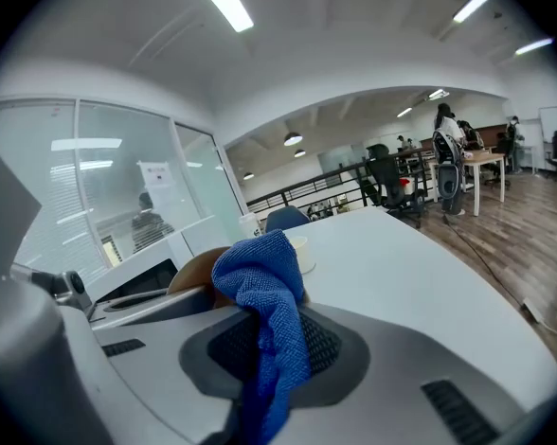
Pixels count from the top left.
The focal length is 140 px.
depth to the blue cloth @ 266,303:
8 centimetres
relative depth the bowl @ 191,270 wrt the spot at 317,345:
4 centimetres
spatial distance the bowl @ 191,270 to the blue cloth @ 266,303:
6 centimetres
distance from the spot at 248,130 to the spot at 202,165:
99 centimetres
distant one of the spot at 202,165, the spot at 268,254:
the spot at 202,165
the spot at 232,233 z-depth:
197 centimetres
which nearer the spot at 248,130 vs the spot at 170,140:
the spot at 170,140
